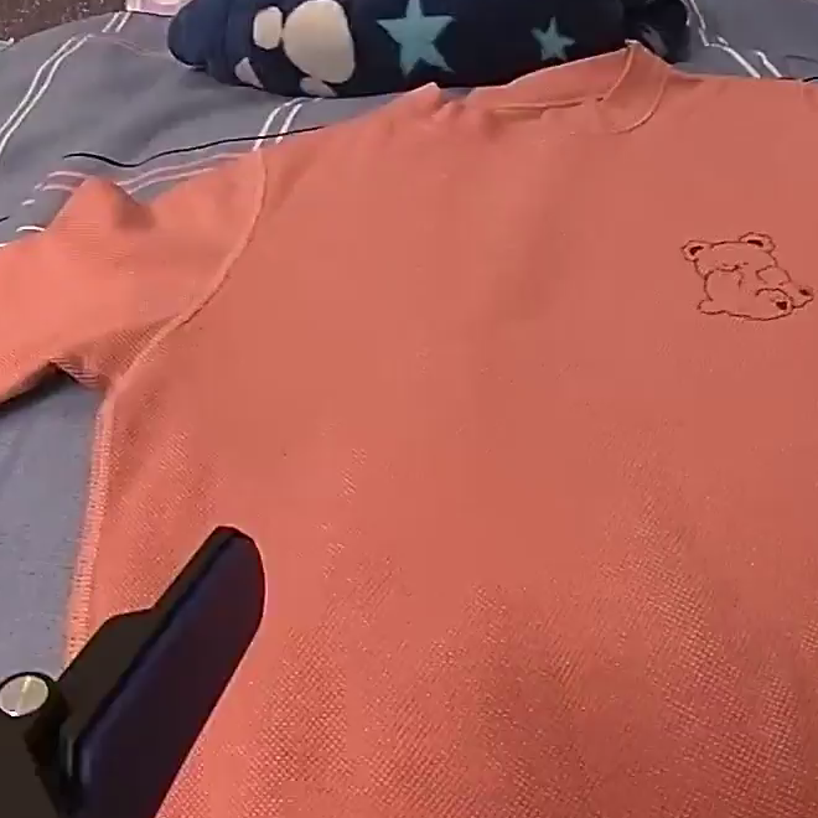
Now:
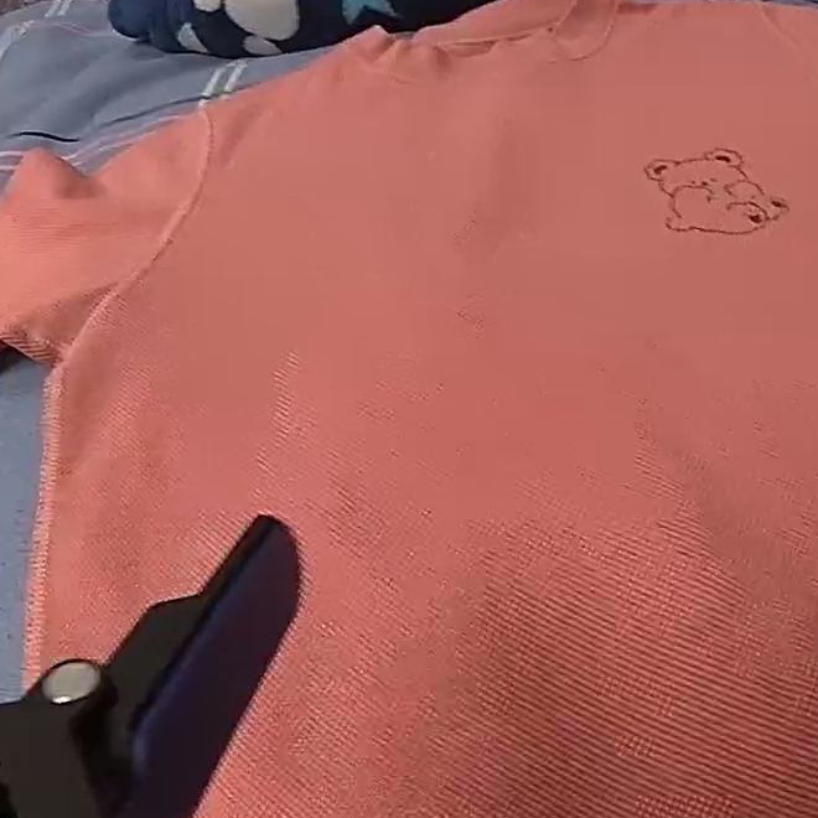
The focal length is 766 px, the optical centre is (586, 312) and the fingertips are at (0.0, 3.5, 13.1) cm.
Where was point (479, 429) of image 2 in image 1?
[503, 494]
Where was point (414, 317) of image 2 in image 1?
[452, 382]
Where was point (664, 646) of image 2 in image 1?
[659, 705]
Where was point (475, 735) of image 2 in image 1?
[480, 773]
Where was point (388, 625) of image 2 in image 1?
[405, 669]
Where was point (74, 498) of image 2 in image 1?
[121, 523]
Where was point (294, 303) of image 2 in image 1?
[338, 357]
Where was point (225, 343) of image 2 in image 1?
[271, 389]
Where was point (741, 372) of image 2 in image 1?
[755, 456]
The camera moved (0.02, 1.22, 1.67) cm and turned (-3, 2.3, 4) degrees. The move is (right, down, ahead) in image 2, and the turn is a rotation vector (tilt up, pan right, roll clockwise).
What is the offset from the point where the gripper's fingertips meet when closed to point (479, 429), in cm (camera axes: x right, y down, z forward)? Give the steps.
Match in image 1: (503, 494)
Lens distortion: too large to triangulate
Depth by eye ≈ 21.4 cm
Right of the camera = (x − centre x) × depth / focal length = (479 − 586) × 21.4 / 766 = -3.0 cm
Down from the camera = (y − centre y) × depth / focal length = (429 − 312) × 21.4 / 766 = 3.3 cm
From the fingertips = (right, down, depth) − fingertips = (-3.0, 3.3, 21.4) − (0.0, 3.5, 13.1) = (-3.0, -0.2, 8.3) cm
Is that point where the fingertips would close? no
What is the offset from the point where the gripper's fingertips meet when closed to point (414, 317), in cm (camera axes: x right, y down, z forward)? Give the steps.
Match in image 1: (452, 382)
Lens distortion: small
Corrected for the turn = (452, 382) rotated by (3, -2.3, -4) degrees = (424, 352)
Disparity in y = 352 − 317 = 35 px
Pixels from centre = 352 − 312 = 40 px
Depth = (focal length × move down − pixels from centre × move ahead) / disparity = (766 × 1.22 − 40 × 1.67) / 35 = (934.52 − 66.8) / 35 = 867.72 / 35 = 24.8 cm
Right of the camera = (x − centre x) × depth / focal length = (414 − 586) × 24.8 / 766 = -5.6 cm
Down from the camera = (y − centre y) × depth / focal length = (317 − 312) × 24.8 / 766 = 0.2 cm
From the fingertips = (right, down, depth) − fingertips = (-5.6, 0.2, 24.8) − (0.0, 3.5, 13.1) = (-5.6, -3.3, 11.7) cm
Is that point where the fingertips would close? no
